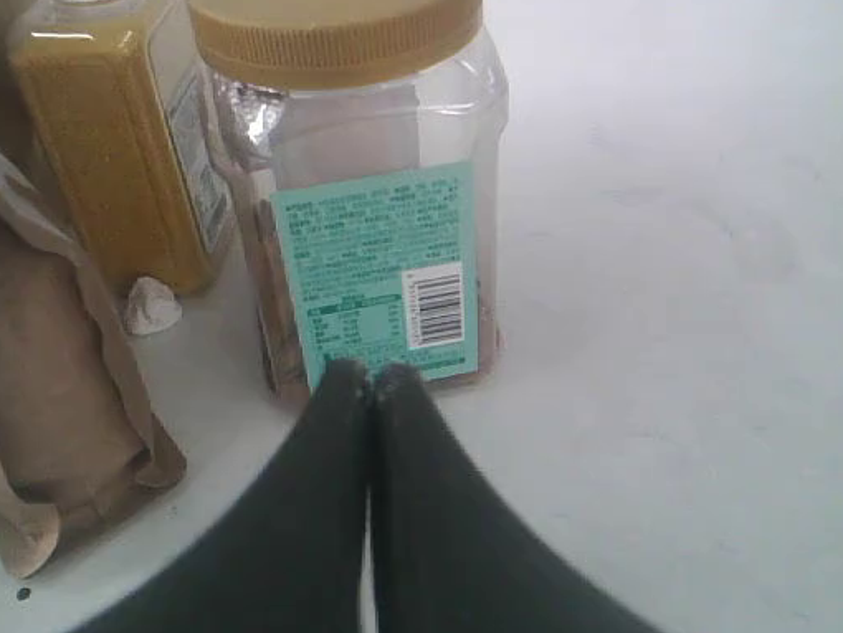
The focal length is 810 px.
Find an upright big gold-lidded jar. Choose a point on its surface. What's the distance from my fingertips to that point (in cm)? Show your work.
Where the fingertips would meet: at (369, 421), depth ≈ 12.0 cm
Upright big gold-lidded jar: at (352, 128), depth ≈ 24.2 cm
Ahead = object depth - fingertip depth = 24.2 - 12.0 = 12.2 cm
Right of the fingertips ≈ -0.5 cm
Down from the fingertips ≈ -5.5 cm
Total distance = sqrt(ahead^2 + right^2 + down^2) = sqrt(12.2^2 + (-0.5)^2 + (-5.5)^2) = 13.4 cm
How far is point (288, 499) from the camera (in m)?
0.080
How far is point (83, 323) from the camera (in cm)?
25.4
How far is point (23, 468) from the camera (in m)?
0.252
